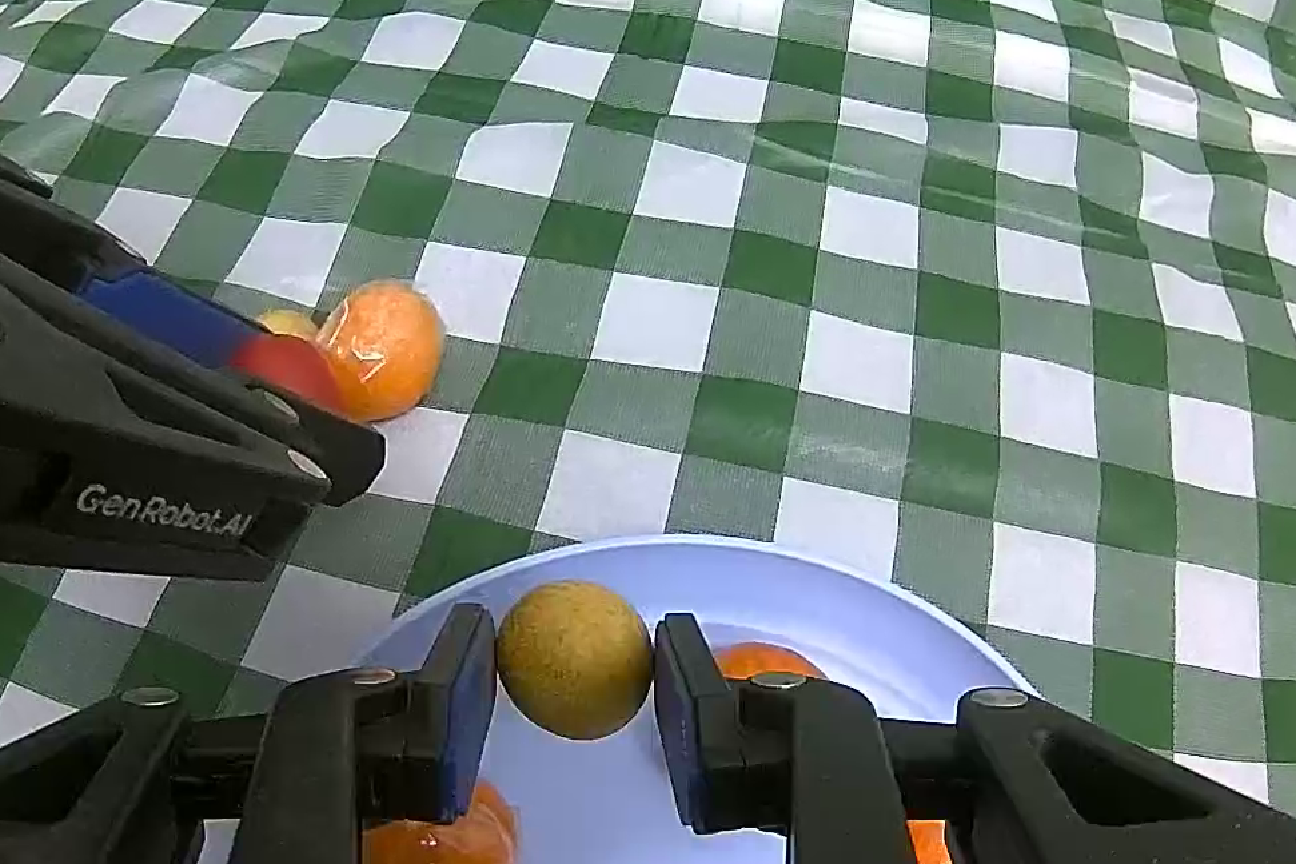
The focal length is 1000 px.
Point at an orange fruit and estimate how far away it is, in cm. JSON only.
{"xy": [381, 339], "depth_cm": 26.7}
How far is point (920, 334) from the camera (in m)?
0.29
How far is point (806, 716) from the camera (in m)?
0.09
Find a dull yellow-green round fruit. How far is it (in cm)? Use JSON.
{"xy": [573, 646], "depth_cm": 13.6}
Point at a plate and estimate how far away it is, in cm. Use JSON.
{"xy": [602, 839], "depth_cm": 20.7}
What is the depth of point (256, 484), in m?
0.13
